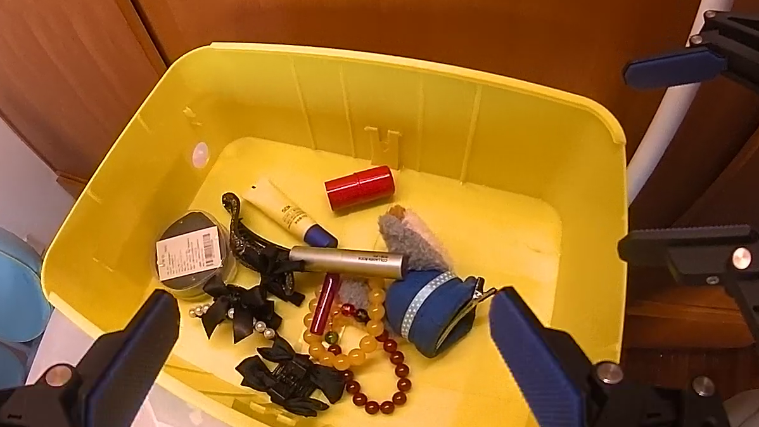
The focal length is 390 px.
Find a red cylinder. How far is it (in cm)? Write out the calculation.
Location: (358, 186)
Edges: (328, 198), (394, 180)
Span in pixels = sqrt((394 - 328)^2 + (198 - 180)^2) = 68 px
True span: about 5.5 cm
Depth = focal length * true span / span in pixels = 390 * 5.5 / 68 = 31.5 cm
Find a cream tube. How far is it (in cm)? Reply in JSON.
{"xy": [283, 214], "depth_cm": 31.4}
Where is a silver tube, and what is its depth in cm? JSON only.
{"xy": [346, 260], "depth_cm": 25.8}
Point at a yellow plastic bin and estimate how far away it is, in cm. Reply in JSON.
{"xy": [599, 176], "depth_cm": 21.1}
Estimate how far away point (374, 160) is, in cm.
34.2
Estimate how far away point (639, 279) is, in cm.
50.3
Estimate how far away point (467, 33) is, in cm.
30.2
